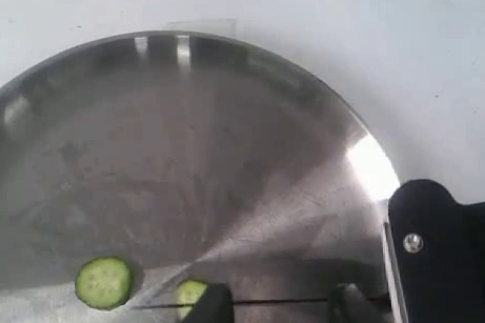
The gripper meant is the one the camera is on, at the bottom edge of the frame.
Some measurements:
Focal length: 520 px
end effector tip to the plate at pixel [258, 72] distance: 22.2 centimeters
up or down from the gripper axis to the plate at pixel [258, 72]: up
